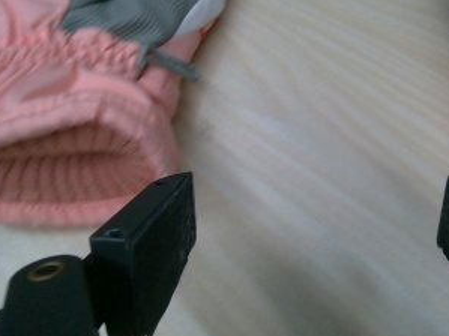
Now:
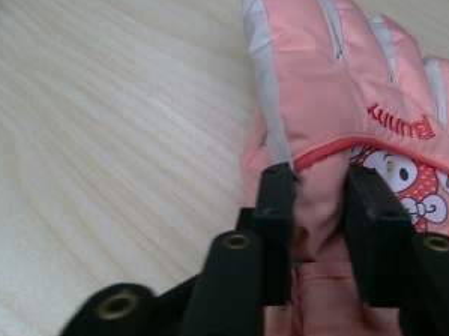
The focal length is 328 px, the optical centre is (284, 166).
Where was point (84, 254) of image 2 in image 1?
[353, 140]
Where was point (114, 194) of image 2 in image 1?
[364, 101]
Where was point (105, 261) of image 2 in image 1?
[370, 146]
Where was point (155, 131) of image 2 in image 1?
[382, 60]
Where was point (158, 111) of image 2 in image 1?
[381, 46]
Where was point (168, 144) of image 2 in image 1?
[395, 69]
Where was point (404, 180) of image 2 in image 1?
out of view
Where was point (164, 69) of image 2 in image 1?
[377, 17]
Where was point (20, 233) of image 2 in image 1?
[303, 124]
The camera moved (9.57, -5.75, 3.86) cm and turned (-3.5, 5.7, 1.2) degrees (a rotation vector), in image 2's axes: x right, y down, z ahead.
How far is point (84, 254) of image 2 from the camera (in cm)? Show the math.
In image 1: (353, 140)
Lens distortion: small
With the camera's turn undone = (353, 140) rotated by (3.5, -5.7, -1.2) degrees = (319, 119)
Disparity in x = 319 - 84 = 235 px
Pixels from centre = 319 - 284 = 35 px
Depth = (focal length * move right - pixels from centre * move ahead) / disparity = (328 * 9.57 - 35 * 3.86) / 235 = (3138.96 - 135.1) / 235 = 3003.86 / 235 = 12.8 cm
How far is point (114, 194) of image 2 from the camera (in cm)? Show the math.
In image 1: (364, 101)
Lens distortion: small
With the camera's turn undone = (364, 101) rotated by (3.5, -5.7, -1.2) degrees = (329, 80)
Disparity in x = 329 - 114 = 215 px
Pixels from centre = 329 - 284 = 45 px
Depth = (focal length * move right - pixels from centre * move ahead) / disparity = (328 * 9.57 - 45 * 3.86) / 215 = (3138.96 - 173.7) / 215 = 2965.26 / 215 = 13.8 cm
